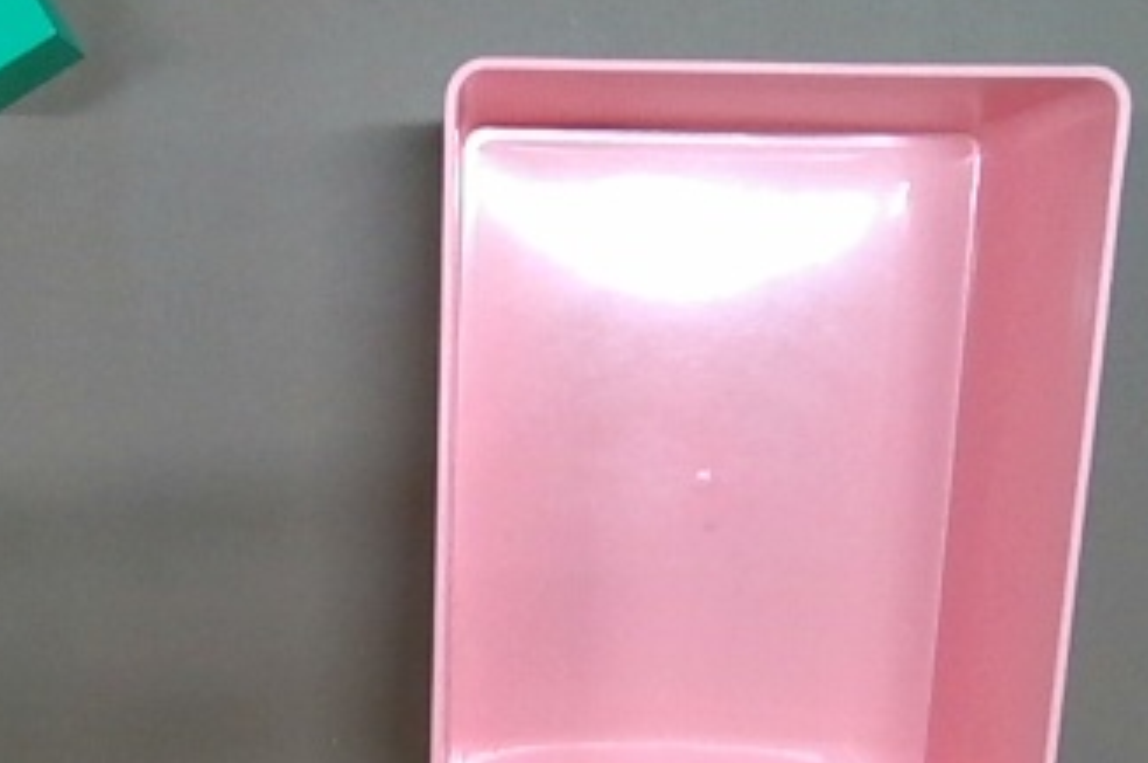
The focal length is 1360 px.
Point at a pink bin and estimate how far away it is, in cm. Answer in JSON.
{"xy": [775, 316], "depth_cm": 58.1}
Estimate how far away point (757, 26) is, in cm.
55.7
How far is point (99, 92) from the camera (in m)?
0.569
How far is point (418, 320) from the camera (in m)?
0.586
